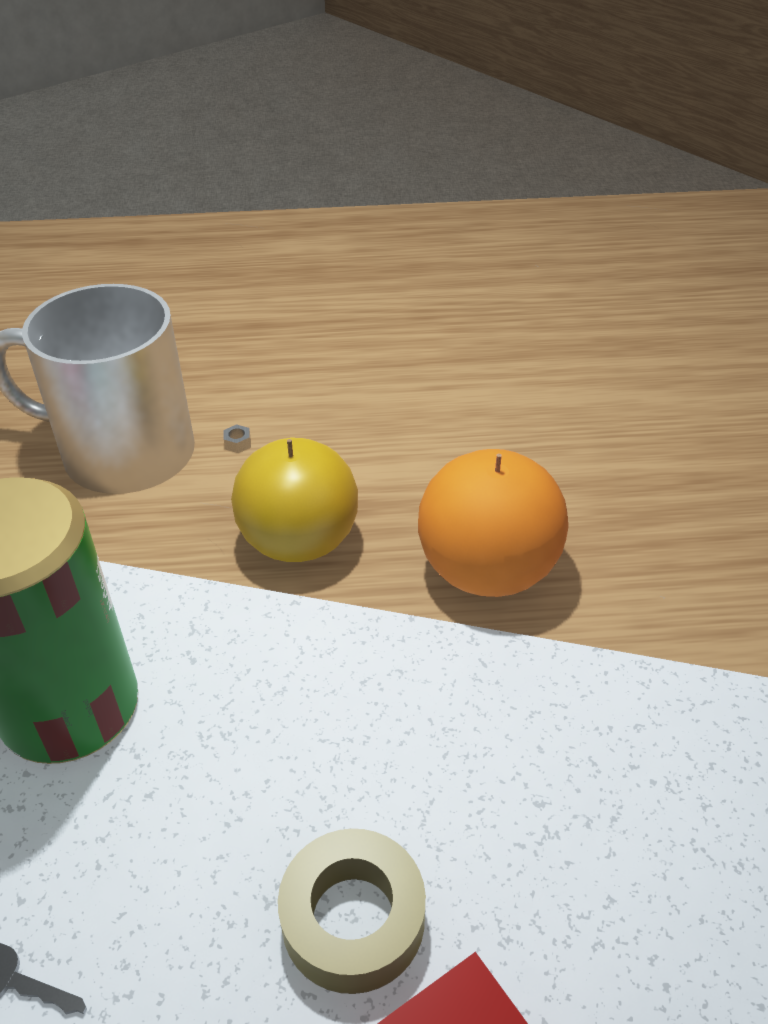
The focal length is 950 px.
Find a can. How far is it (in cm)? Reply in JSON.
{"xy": [57, 630], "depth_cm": 37.6}
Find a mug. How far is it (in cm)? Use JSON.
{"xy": [110, 399], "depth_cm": 51.8}
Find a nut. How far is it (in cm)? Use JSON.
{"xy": [237, 438], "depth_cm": 60.1}
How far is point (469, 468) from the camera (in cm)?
47.4
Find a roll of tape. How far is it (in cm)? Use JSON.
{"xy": [365, 954], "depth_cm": 35.3}
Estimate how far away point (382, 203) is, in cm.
285.6
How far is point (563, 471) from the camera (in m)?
0.576
